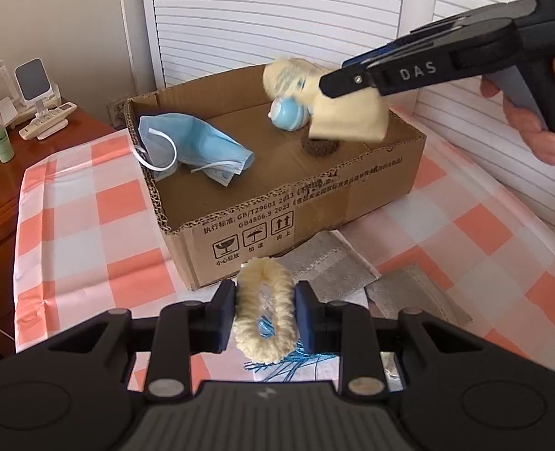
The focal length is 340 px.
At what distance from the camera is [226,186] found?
13.50 inches

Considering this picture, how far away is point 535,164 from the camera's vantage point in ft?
1.390

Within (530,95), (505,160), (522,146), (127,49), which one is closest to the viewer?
(530,95)

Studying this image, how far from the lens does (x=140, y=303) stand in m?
0.271

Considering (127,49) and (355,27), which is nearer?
(355,27)

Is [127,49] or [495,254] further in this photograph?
[127,49]

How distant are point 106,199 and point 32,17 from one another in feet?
2.291

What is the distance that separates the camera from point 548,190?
1.407 feet

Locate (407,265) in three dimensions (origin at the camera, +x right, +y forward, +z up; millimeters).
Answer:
(115, 285, -36)

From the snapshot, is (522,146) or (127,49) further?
(127,49)

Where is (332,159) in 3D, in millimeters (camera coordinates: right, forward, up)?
(62, 374, 74)

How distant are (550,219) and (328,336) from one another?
57.8 centimetres

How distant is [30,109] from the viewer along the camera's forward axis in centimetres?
60.0

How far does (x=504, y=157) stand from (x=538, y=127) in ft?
1.250

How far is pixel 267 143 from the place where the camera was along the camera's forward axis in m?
0.403

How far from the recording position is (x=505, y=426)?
4.3cm

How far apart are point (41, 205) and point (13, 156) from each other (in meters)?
0.311

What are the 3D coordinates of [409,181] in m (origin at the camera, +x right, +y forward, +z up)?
(0.139, 0.337, 0.045)

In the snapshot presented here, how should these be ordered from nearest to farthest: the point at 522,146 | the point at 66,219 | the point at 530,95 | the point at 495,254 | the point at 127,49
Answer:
the point at 530,95 < the point at 495,254 < the point at 66,219 < the point at 522,146 < the point at 127,49

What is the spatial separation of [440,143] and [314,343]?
426 millimetres

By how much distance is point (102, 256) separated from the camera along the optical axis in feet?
0.984

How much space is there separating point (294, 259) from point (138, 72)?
94.7 centimetres

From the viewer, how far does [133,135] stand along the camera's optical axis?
0.318m
